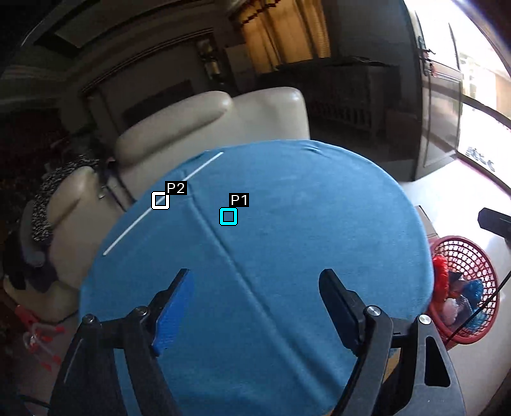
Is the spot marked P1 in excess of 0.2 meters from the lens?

yes

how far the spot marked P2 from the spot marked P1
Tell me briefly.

About 0.305 meters.

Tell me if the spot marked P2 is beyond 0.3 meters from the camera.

yes

